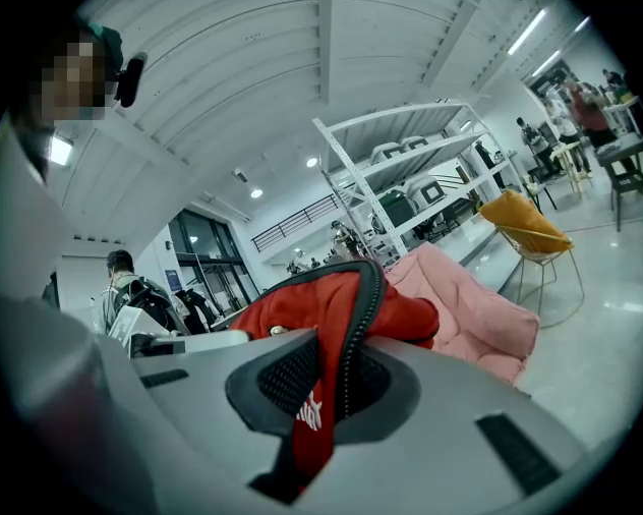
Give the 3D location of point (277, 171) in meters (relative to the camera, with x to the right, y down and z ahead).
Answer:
(-1.642, -3.156, 5.121)

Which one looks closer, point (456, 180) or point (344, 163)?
point (344, 163)

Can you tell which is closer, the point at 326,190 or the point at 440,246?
the point at 440,246

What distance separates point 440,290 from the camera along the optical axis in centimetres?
66.1

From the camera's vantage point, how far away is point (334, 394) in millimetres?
83

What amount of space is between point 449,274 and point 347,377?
2.666 ft

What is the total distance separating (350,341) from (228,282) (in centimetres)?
544.0

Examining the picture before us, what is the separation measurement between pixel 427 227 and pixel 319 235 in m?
4.772

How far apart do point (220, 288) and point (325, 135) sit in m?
4.832

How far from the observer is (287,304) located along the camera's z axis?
13.1 cm

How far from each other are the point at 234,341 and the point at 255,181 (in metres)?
6.198

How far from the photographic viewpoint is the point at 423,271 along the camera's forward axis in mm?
758

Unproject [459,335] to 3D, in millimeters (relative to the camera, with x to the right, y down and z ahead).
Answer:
(651, 374, 534)

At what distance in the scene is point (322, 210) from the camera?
619.4 centimetres

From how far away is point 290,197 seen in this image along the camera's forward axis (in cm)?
616.2

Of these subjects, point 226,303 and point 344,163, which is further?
point 226,303

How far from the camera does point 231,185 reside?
4.632 m

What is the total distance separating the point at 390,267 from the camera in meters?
0.838

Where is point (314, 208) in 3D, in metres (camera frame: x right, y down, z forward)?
(-0.278, -2.042, 6.182)

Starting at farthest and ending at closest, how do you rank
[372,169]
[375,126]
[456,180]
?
1. [456,180]
2. [375,126]
3. [372,169]

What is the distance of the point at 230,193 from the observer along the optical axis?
4.943 meters

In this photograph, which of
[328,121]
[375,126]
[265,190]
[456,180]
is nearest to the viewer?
[375,126]

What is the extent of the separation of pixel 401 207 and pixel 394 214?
76 millimetres
